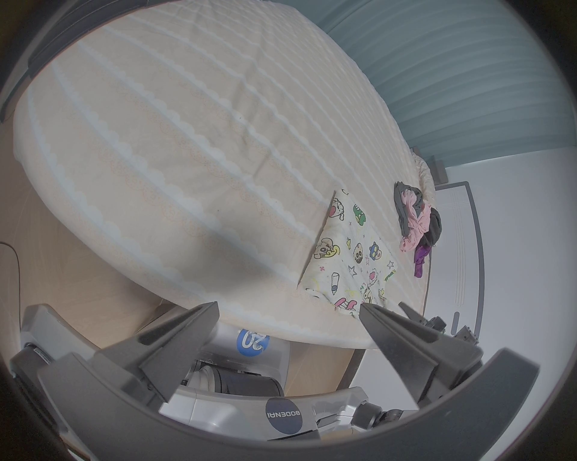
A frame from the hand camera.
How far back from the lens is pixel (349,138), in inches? ~15.1 inches
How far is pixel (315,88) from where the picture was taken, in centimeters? ~32.9 centimeters
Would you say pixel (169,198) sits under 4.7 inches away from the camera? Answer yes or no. no
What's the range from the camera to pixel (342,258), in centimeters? ~24.3 centimeters
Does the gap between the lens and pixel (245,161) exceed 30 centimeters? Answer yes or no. no
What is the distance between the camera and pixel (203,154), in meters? ~0.174 meters
